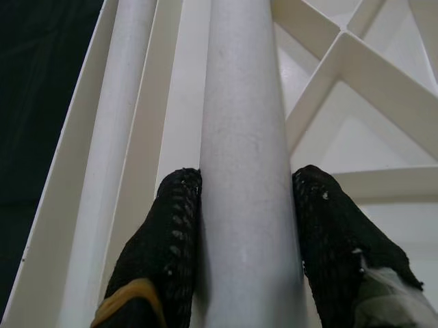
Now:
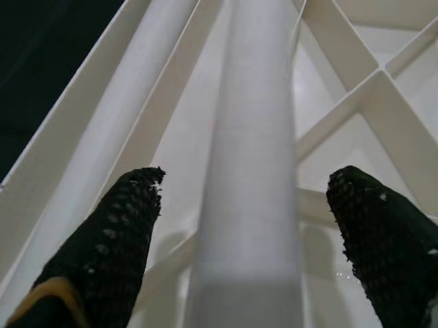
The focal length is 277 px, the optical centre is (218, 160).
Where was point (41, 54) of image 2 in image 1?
[25, 136]
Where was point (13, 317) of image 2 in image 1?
on the gripper
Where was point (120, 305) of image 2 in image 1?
on the gripper
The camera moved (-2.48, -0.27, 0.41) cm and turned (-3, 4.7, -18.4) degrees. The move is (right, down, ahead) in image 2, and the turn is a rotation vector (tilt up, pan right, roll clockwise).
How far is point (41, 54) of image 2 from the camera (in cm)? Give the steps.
Same point in image 1: (25, 136)
Lens distortion: small
Corrected for the turn = (25, 136) rotated by (3, -4.7, 18.4) degrees = (8, 51)
Shift in x = 8 − 41 = -33 px
Pixels from centre = 8 − 218 = -210 px
Depth = (focal length × move right − pixels from centre × move ahead) / shift = (277 × (-2.48) − (-210) × 0.41) / (-33) = (-686.96 − (-86.1)) / (-33) = -600.86 / (-33) = 18.2 cm
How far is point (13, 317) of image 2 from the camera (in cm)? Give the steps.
Same point in image 1: it moves with the camera, so can't triangulate
Depth ≈ 4.8 cm
